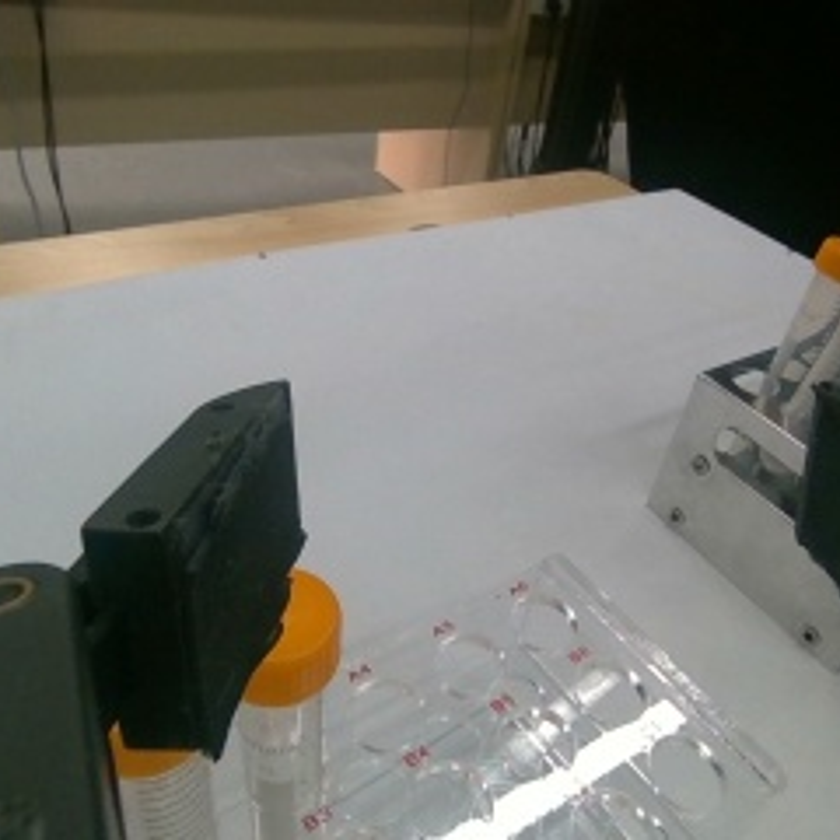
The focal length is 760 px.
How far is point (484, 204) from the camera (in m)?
0.63
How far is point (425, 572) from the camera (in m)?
0.29
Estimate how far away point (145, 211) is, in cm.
192.9
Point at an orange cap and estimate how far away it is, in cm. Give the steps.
Pixel: (299, 663)
Endpoints: (280, 704), (328, 587)
Apparent size = sqrt((328 - 280)^2 + (704 - 587)^2) = 126 px
Actual size: about 2.0 cm
Depth = focal length * actual size / apparent size = 760 * 2.0 / 126 = 12.1 cm
